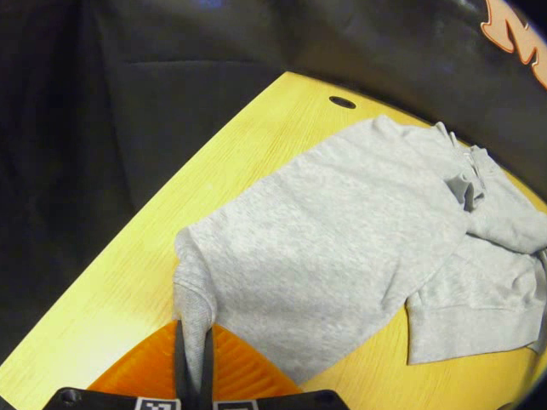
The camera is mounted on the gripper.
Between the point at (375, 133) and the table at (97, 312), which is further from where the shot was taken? The point at (375, 133) lies farther out.
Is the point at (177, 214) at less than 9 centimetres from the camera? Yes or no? no
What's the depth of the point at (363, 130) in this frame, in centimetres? 36.8 centimetres or so.
